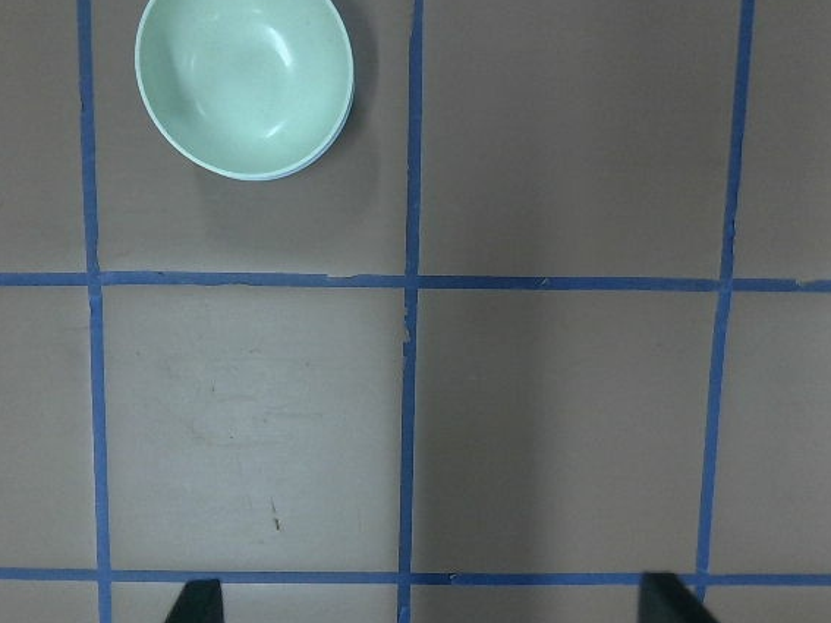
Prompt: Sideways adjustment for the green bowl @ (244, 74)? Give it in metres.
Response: 0.106 m left

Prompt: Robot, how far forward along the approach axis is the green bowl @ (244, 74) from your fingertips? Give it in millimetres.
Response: About 353 mm

